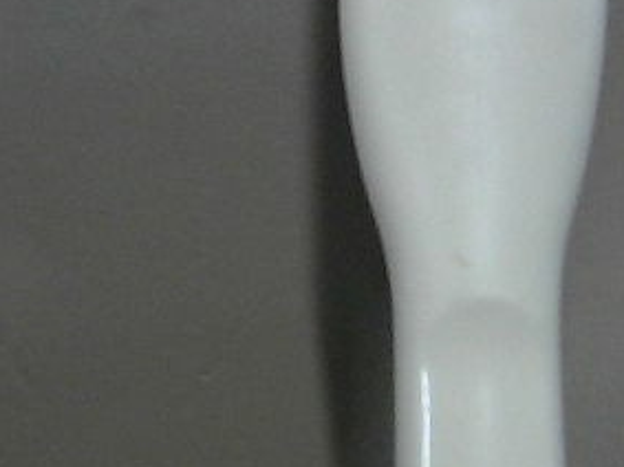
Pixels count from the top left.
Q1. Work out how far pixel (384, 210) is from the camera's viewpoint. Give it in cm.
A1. 15.6cm

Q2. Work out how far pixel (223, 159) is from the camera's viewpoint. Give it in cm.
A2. 25.3cm

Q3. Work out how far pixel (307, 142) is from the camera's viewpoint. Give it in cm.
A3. 25.2cm

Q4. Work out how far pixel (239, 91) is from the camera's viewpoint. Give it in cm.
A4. 25.0cm

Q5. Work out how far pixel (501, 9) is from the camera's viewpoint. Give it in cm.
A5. 14.9cm

